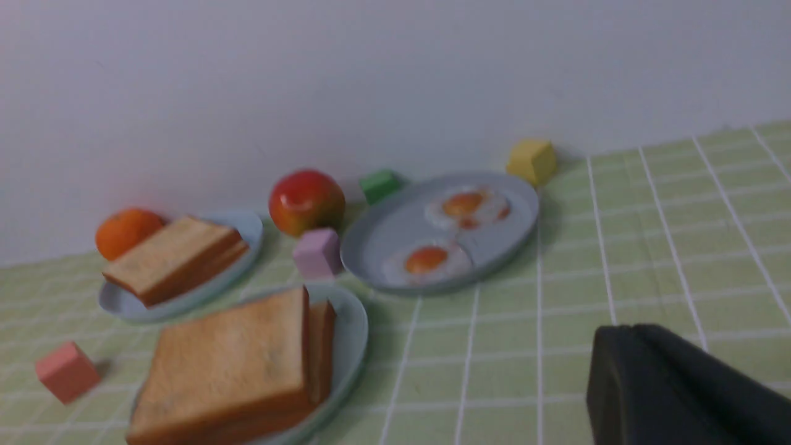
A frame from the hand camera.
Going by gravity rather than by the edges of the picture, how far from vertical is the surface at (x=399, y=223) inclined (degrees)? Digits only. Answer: 87
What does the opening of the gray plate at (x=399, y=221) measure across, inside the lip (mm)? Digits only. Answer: 173
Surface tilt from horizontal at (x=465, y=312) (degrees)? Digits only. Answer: 0
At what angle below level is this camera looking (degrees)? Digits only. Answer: 28
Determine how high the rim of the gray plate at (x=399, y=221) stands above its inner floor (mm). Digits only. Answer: 15
